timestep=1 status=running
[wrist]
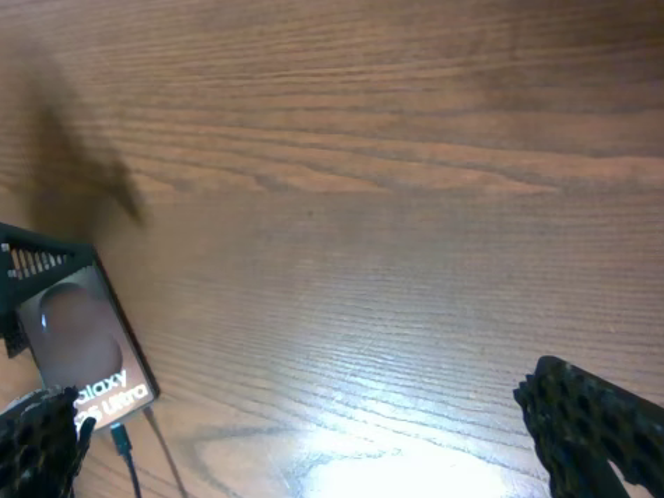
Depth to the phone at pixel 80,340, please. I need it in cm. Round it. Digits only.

38

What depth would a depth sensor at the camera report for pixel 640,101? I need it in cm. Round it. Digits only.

28

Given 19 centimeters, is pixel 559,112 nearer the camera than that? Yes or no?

no

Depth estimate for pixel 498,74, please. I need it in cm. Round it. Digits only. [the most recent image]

30

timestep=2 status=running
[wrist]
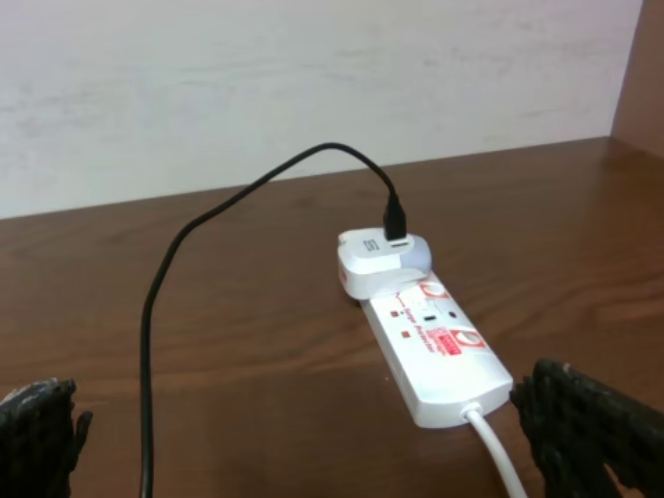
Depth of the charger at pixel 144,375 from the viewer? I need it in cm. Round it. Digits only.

32

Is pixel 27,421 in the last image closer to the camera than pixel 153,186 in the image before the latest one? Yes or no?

yes

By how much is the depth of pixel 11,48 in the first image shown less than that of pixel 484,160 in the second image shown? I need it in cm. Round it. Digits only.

20

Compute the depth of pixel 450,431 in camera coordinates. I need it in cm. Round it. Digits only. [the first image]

31

